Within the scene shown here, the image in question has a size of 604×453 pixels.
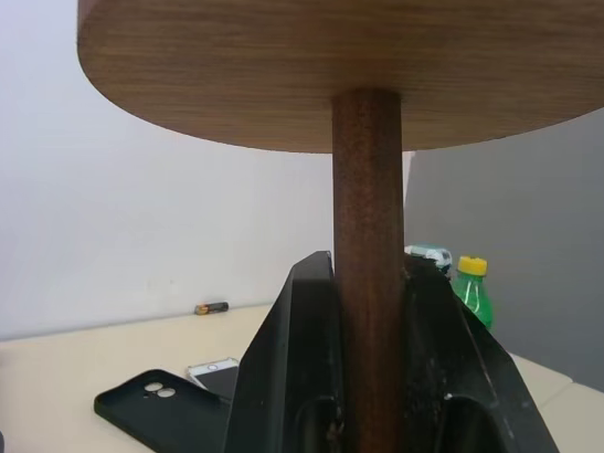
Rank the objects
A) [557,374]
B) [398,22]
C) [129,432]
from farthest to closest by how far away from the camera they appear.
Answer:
[557,374]
[129,432]
[398,22]

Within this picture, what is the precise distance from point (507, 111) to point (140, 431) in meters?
0.440

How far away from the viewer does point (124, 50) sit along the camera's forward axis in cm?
6.9

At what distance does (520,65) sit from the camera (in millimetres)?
71

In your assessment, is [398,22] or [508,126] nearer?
[398,22]

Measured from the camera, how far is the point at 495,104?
0.090 meters

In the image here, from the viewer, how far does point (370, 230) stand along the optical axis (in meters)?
0.076

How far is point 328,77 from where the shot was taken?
7.8 centimetres

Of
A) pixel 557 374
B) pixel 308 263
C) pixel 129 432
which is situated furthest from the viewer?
pixel 557 374

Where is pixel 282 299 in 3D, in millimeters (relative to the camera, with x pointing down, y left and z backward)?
(13, 3, -78)

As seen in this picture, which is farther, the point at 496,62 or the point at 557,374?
the point at 557,374

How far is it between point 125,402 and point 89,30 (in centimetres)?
47.2

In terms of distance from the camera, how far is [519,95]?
85 mm

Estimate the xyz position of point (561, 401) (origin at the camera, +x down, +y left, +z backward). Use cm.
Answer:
(25.5, -37.7, -61.2)

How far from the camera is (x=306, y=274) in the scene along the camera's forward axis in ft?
0.274

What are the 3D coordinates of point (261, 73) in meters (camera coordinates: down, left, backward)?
(-0.027, 0.007, -0.077)

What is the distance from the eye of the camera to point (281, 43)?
66 millimetres

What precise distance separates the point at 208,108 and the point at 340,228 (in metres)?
0.042

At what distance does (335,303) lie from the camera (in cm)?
7.4

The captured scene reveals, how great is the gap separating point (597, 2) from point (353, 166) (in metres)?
0.043

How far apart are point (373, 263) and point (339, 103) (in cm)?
3.3

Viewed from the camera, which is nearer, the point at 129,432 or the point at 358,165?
the point at 358,165

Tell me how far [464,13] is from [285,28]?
24 mm
